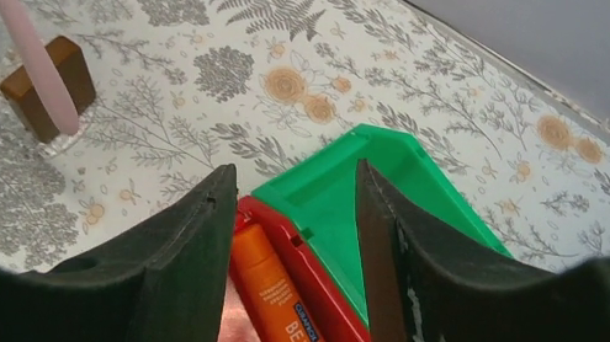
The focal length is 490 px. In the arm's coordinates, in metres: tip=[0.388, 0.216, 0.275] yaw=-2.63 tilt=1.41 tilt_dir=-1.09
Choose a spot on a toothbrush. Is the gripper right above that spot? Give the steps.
Toothbrush: pixel (37, 68)
Spot straight below the gripper: (232, 307)
Error right in the image ≈ -0.112 m
Error up in the image ≈ 0.073 m
Image right, in the arm's axes = (cos(yaw), sin(yaw)) = (cos(-2.63), sin(-2.63)) = (-0.872, -0.490)
Image up, in the arm's axes = (-sin(yaw), cos(yaw)) = (0.490, -0.872)
Move = error right × image right + error up × image up = -0.112 × (-0.872, -0.490) + 0.073 × (0.490, -0.872) = (0.133, -0.009) m
New position = tip + move = (0.388, 0.216) + (0.133, -0.009) = (0.521, 0.207) m
Distance to move = √(0.133² + (-0.009)²) = 0.133 m
Lined up (within 0.02 m)? 0.133 ≥ 0.02, so no
